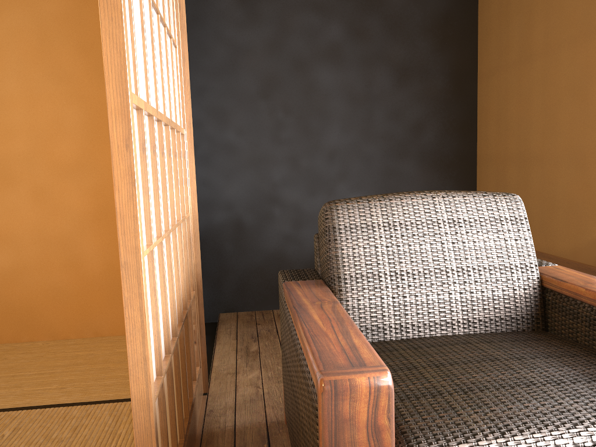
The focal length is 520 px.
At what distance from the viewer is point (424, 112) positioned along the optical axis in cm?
310

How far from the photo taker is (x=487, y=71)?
2983 mm

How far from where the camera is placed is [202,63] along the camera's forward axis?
2.92 m

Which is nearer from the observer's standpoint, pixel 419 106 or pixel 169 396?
pixel 169 396

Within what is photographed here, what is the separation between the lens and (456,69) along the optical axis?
3087 millimetres

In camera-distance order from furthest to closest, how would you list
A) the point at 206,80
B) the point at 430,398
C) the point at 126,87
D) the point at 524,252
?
the point at 206,80 > the point at 524,252 > the point at 430,398 > the point at 126,87

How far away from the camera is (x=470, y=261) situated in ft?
4.80

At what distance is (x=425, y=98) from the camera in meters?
3.09

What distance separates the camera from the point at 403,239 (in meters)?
1.47

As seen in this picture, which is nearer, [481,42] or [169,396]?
[169,396]

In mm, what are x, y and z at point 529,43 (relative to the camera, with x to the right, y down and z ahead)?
(1142, -940, 2547)

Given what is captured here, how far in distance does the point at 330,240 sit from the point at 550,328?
0.68 m

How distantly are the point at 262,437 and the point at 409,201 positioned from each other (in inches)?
34.8

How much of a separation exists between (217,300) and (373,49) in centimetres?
174

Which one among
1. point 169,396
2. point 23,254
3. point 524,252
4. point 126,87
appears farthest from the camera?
point 23,254

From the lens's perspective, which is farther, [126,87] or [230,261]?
[230,261]

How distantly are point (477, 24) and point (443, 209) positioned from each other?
205 centimetres

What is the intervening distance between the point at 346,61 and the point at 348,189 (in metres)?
0.74

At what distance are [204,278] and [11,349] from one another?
3.45ft

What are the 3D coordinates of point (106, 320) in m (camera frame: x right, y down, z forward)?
(-1.02, 0.46, 2.74)

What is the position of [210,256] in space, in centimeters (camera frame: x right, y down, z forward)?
(-52, 14, 306)

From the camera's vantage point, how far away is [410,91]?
307 cm

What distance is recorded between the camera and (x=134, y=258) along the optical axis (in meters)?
0.94
